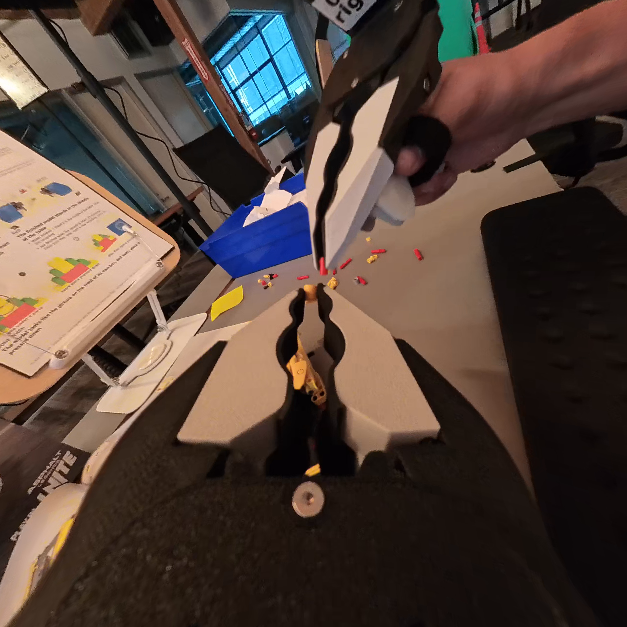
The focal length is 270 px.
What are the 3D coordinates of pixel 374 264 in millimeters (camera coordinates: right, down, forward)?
(88, -71, 386)

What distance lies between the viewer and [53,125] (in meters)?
3.28

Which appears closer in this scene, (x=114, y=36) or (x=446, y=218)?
(x=446, y=218)

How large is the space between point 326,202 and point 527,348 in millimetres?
169

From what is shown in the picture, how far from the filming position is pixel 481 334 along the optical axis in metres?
0.23

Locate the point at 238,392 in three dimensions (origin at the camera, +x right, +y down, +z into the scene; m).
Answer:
(-0.021, 0.022, 0.075)

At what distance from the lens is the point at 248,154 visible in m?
1.55

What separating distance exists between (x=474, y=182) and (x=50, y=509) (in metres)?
0.68

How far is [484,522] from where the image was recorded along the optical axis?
0.05 metres

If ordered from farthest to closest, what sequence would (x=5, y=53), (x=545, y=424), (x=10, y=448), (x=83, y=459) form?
(x=5, y=53) > (x=83, y=459) > (x=10, y=448) > (x=545, y=424)

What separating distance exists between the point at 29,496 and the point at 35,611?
1.497 ft

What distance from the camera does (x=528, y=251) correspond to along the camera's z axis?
0.789 feet

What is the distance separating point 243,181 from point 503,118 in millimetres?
1456

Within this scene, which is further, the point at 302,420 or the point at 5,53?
the point at 5,53

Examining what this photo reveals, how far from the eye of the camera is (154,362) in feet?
1.65

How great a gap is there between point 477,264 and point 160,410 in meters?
0.32

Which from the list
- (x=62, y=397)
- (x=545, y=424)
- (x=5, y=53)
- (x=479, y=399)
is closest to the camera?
(x=545, y=424)

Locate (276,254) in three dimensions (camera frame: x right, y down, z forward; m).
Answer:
(-0.076, -0.120, 0.543)

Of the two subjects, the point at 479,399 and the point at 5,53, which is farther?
the point at 5,53

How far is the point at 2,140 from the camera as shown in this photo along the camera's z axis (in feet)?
1.37

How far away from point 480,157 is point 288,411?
0.23m

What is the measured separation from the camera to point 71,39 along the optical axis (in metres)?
3.40

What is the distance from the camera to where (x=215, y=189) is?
1.27m
